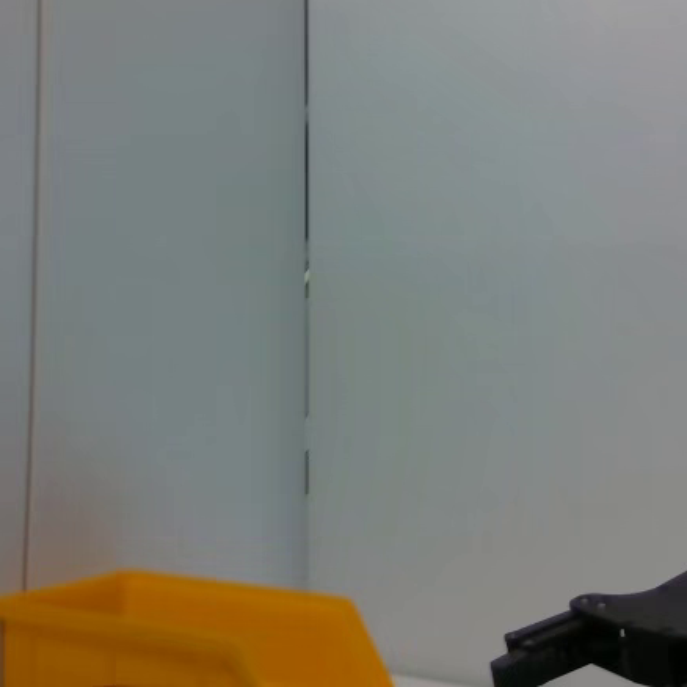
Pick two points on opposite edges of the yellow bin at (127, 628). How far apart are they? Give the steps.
True size ~ 22.1 cm
Edge pixels: (5, 629), (364, 629)
Size in pixels = 364 - 5 = 359 px
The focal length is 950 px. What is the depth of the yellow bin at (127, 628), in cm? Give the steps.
Depth = focal length * true size / size in pixels = 950 * 22.1 / 359 = 58.5 cm
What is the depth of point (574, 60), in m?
0.863
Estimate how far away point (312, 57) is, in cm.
100.6
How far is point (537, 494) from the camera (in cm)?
85.3
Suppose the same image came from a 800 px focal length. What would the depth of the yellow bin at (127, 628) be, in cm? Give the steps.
Depth = focal length * true size / size in pixels = 800 * 22.1 / 359 = 49.2 cm
